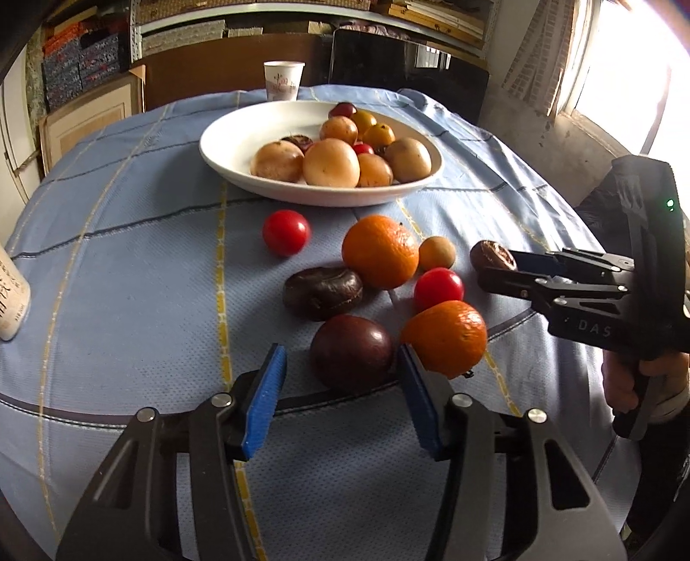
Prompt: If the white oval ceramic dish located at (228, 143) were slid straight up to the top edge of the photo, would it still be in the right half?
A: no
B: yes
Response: A: no

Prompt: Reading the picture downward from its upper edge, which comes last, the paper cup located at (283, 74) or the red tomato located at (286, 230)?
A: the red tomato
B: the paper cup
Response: A: the red tomato

